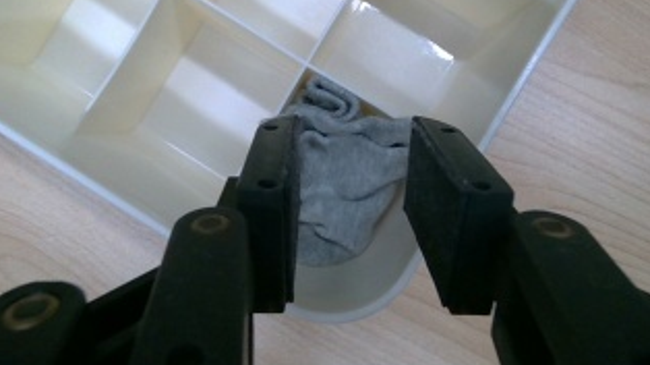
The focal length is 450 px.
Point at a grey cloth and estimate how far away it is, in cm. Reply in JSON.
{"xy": [350, 144], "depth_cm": 16.8}
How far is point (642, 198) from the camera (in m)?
0.206
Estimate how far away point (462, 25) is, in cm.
20.6
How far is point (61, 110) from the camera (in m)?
0.175
